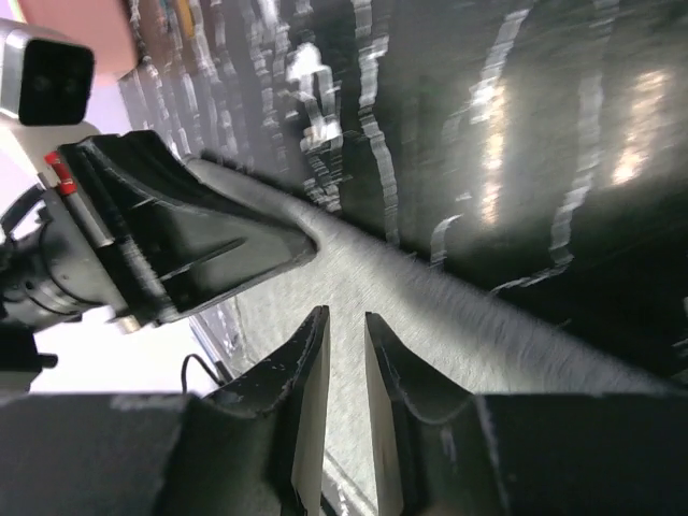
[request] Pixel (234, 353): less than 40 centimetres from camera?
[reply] Nope
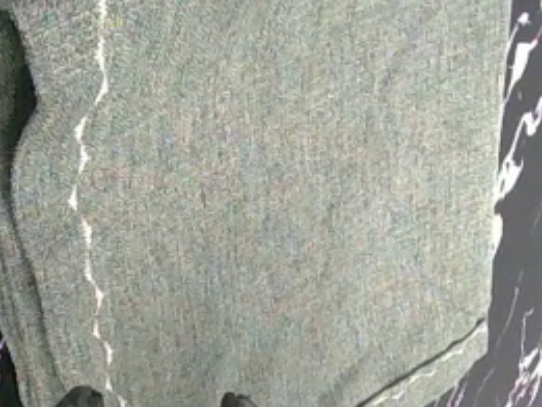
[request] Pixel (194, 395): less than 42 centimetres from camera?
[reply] Yep
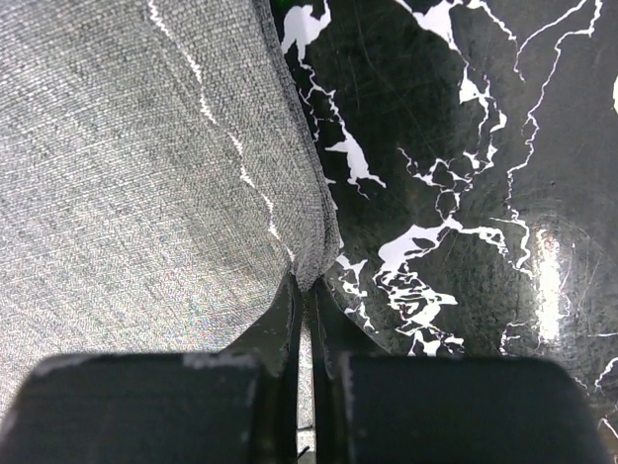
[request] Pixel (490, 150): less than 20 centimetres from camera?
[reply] Yep
